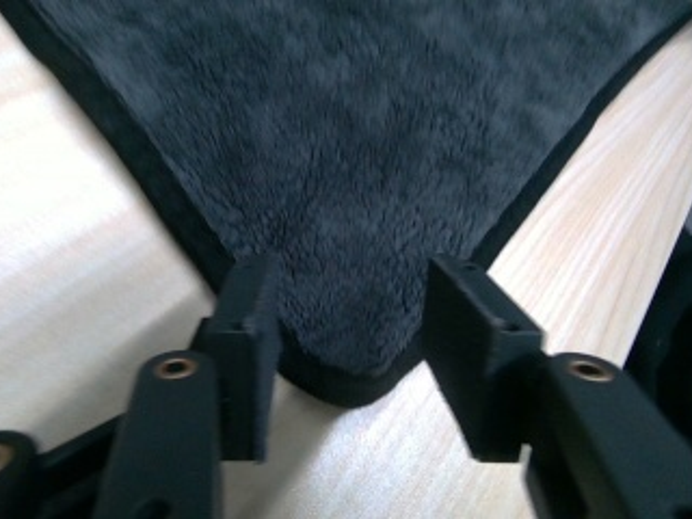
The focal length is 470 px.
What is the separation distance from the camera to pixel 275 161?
14.8 cm

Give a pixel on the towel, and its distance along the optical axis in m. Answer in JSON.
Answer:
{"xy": [362, 130], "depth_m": 0.168}

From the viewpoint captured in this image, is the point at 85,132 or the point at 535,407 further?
the point at 85,132

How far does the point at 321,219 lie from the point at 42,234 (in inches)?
3.06

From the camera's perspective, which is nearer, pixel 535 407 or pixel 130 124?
pixel 535 407

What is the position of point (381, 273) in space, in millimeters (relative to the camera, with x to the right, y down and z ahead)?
(11, 4, 148)

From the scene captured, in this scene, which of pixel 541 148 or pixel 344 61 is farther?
pixel 541 148

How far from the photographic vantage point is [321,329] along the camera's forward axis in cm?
13.2

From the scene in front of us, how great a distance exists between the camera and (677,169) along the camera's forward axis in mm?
249

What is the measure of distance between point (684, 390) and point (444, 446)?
180mm

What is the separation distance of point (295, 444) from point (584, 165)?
0.595 ft

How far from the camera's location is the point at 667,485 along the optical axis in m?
0.051

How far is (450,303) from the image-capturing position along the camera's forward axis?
9.0cm

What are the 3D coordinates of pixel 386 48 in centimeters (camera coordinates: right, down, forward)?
(1.6, -8.4, 18.8)

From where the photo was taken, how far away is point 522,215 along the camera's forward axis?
0.612 feet

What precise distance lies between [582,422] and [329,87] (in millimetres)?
141

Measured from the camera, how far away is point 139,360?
0.111 metres

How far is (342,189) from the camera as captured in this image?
15.5 cm
